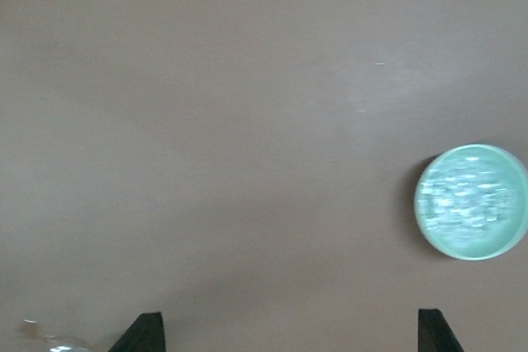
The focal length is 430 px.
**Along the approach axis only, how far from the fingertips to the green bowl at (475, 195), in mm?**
359mm

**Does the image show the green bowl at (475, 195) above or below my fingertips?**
above

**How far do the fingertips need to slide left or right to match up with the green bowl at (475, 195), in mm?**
right: 203mm

